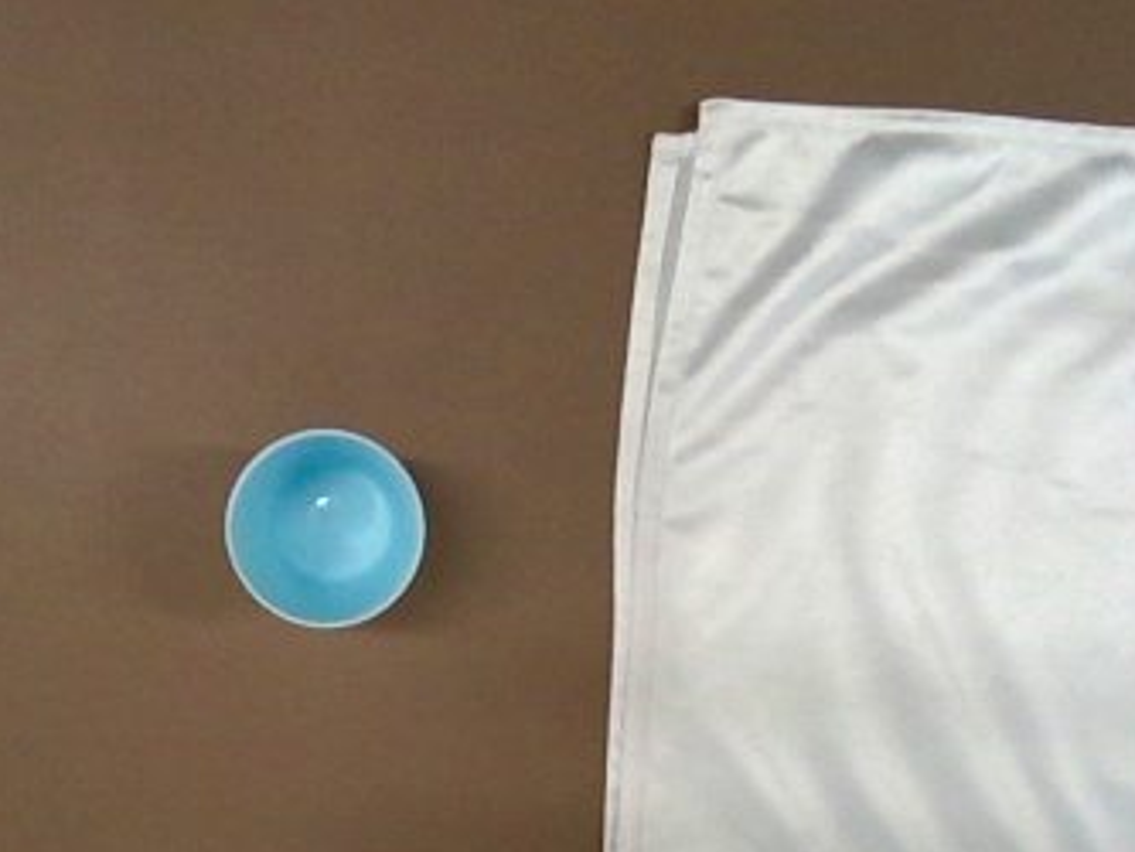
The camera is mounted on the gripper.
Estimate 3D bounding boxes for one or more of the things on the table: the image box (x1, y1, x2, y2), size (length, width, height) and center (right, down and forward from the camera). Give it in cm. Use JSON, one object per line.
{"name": "blue bowl", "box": [225, 429, 426, 627], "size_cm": [8.2, 7.8, 4.5], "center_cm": [-10.2, 4.3, 56.1]}

